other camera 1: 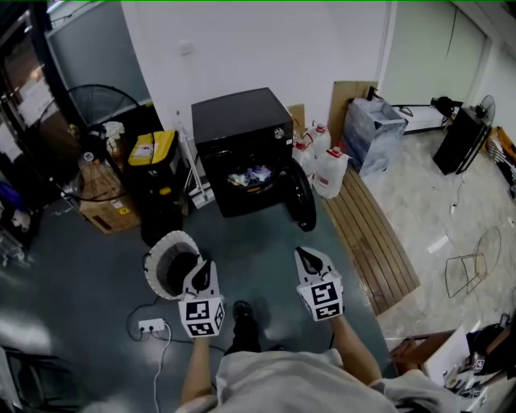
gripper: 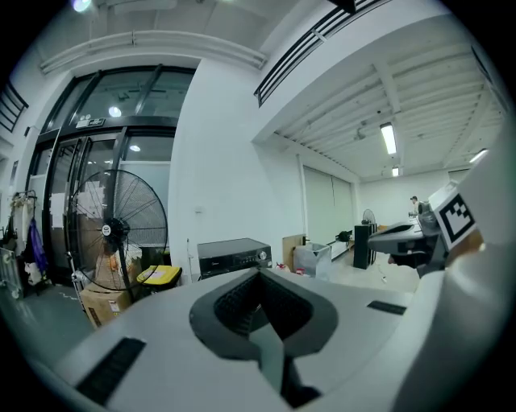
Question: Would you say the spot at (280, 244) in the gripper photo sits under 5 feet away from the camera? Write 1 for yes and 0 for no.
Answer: 0

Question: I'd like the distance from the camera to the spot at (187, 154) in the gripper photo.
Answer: 4.6 feet

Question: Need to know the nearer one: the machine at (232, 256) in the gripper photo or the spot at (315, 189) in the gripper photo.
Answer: The machine at (232, 256) in the gripper photo

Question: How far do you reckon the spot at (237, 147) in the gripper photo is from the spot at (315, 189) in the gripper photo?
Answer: 7.0 feet

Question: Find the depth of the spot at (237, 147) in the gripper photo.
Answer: 5.7 feet

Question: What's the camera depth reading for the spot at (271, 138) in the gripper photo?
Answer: 6.5 feet

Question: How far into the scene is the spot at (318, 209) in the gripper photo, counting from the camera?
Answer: 9.5 feet

